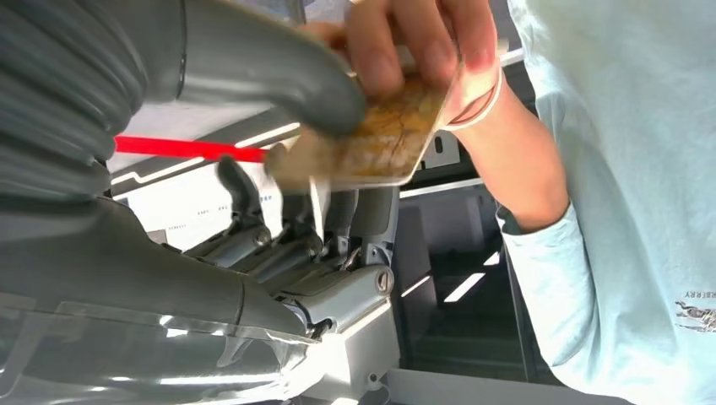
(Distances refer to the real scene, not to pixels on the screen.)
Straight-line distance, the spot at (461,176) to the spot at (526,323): 2.9 meters.
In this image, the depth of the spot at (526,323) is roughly 3.3 meters.
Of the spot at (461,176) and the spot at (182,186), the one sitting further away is the spot at (182,186).
